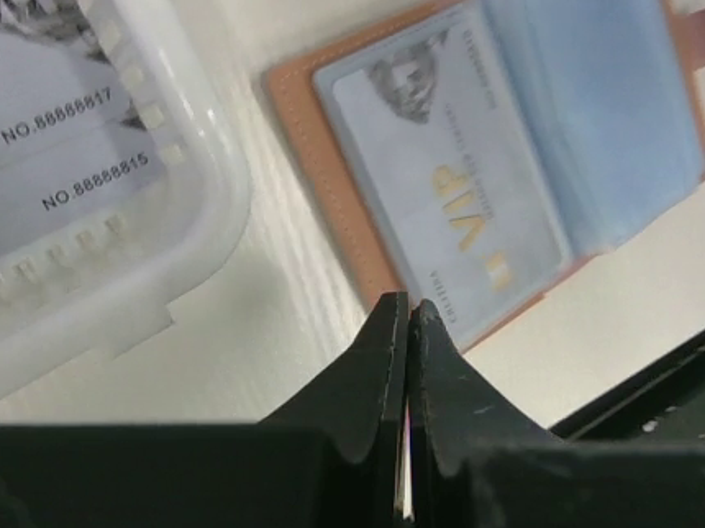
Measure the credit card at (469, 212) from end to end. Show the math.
Actual size ≈ 9.3 cm
Endpoints: (393, 37), (512, 311)
Size in the image = sqrt((512 - 393)^2 + (311 - 37)^2) = 299 px
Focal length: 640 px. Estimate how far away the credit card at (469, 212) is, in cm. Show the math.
Depth = focal length * actual size / size in the image = 640 * 9.3 / 299 = 19.9 cm
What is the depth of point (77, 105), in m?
0.146
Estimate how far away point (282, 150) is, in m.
0.176
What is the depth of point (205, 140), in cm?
12.7
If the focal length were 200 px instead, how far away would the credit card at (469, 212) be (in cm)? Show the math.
Depth = focal length * actual size / size in the image = 200 * 9.3 / 299 = 6.2 cm
